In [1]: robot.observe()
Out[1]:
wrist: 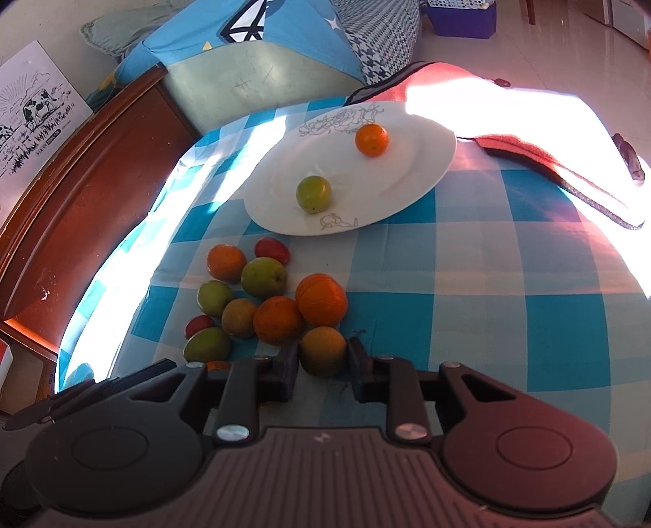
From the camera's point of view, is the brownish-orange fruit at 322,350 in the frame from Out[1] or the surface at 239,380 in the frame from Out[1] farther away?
the brownish-orange fruit at 322,350 in the frame from Out[1]

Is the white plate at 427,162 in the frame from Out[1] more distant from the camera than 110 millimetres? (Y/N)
Y

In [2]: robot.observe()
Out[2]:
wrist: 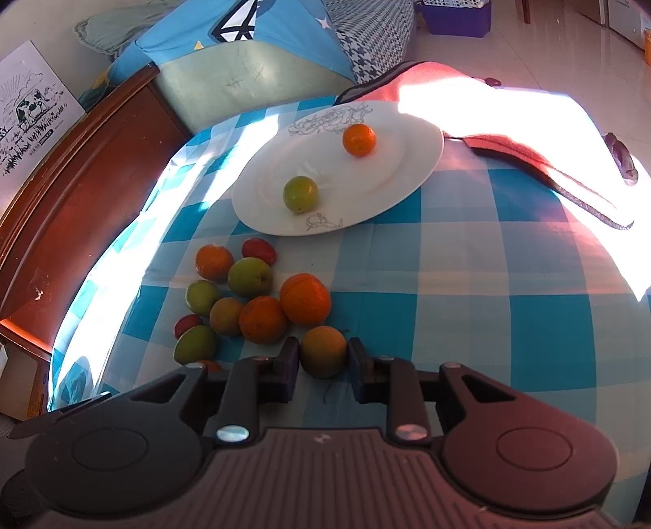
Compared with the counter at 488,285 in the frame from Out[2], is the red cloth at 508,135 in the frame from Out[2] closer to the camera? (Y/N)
N

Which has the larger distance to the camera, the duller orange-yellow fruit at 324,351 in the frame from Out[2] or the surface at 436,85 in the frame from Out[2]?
the surface at 436,85 in the frame from Out[2]

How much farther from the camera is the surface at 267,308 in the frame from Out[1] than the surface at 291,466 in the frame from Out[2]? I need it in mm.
134 millimetres

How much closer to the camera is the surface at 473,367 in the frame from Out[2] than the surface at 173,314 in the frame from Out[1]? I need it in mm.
111 millimetres

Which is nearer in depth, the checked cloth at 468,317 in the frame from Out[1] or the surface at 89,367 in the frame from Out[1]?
the checked cloth at 468,317 in the frame from Out[1]

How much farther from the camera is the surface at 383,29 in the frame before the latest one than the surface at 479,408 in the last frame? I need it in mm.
485 millimetres

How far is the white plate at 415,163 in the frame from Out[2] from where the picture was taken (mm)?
220 millimetres

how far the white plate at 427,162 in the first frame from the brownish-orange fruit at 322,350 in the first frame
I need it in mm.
172 millimetres

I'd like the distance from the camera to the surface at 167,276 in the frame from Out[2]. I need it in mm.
279 millimetres

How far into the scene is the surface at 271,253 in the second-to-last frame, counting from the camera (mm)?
221 millimetres

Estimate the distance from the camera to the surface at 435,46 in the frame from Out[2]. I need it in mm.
1118 millimetres

